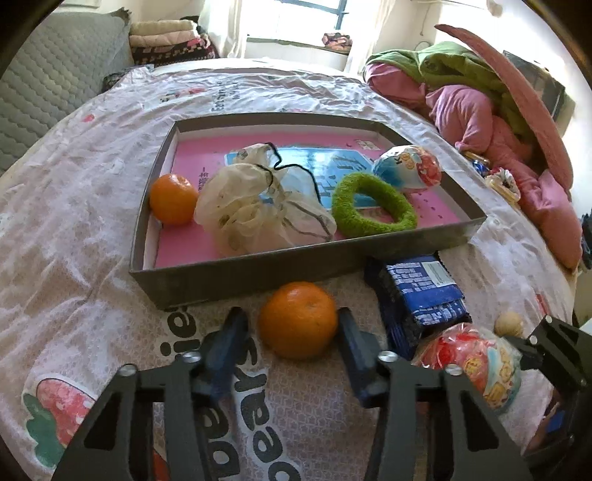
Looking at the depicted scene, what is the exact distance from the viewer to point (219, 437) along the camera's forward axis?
0.242ft

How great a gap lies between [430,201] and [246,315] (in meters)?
0.23

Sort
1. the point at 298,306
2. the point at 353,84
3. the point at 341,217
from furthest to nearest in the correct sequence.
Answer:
the point at 353,84 > the point at 341,217 > the point at 298,306

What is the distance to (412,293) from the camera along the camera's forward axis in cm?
11.4

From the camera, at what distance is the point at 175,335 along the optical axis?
0.11m

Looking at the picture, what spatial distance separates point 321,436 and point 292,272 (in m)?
0.09

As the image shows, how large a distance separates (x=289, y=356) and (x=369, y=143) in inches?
12.20

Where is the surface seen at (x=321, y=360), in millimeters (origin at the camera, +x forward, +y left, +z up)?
(109, -15, -55)

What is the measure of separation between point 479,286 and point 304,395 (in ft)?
0.57

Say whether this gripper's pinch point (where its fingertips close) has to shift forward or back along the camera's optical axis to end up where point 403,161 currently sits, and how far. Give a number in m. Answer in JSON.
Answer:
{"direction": "forward", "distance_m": 0.051}

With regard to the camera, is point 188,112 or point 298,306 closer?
point 298,306

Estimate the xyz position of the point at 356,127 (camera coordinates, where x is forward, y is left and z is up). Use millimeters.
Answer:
(298, -96, 190)

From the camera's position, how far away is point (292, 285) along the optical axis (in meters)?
0.11

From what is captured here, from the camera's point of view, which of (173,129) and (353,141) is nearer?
(173,129)

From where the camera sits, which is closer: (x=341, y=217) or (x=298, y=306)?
(x=298, y=306)

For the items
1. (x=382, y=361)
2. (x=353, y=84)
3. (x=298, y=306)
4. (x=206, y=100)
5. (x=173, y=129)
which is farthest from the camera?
(x=353, y=84)

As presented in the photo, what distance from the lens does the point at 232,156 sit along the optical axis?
0.22 m

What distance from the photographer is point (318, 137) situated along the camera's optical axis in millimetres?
277

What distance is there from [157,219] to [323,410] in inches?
6.20

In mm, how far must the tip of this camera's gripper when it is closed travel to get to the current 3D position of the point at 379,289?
55

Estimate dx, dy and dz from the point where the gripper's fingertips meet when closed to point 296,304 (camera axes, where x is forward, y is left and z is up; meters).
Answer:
(-0.027, -0.002, 0.012)

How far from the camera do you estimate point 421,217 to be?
7.72 inches

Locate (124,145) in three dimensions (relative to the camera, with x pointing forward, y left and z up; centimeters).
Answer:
(21.1, 21.9, 14.1)

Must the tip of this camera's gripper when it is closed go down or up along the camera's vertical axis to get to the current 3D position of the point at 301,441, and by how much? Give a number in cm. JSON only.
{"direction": "down", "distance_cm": 5.4}

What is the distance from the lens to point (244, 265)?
10.9 cm

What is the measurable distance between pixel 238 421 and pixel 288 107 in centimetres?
45.1

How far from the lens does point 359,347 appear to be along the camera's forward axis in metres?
0.09
